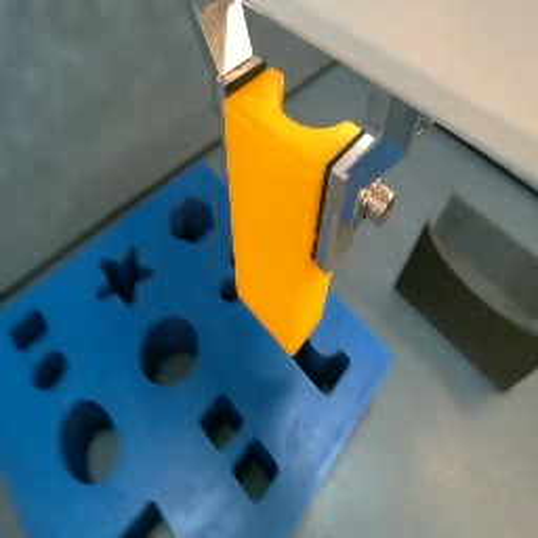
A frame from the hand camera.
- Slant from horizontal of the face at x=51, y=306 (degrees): 1
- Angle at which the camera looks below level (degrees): 53
